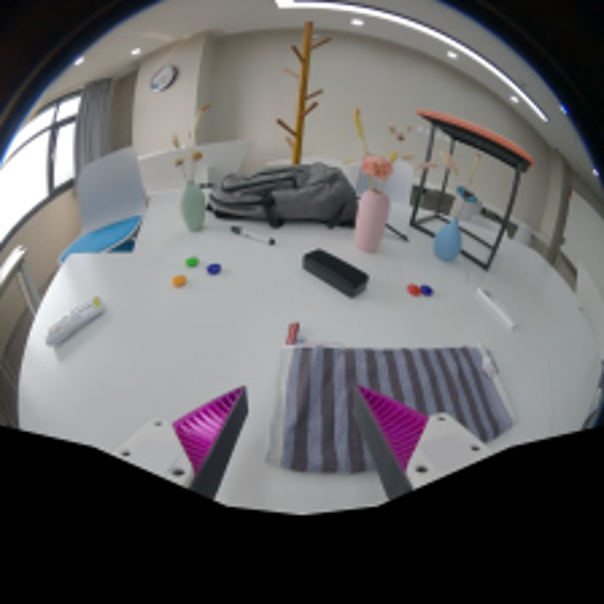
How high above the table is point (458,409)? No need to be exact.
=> Approx. 16 mm.
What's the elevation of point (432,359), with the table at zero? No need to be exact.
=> Approx. 17 mm.
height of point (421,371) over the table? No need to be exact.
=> Approx. 15 mm.
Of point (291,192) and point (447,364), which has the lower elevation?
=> Point (447,364).
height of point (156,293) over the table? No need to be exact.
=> Approx. 0 mm.
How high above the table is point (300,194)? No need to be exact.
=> Approx. 95 mm.
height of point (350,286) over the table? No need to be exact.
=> Approx. 25 mm.
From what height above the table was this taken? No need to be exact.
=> Approx. 255 mm.
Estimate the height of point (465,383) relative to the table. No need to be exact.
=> Approx. 17 mm.
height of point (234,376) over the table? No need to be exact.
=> Approx. 0 mm.
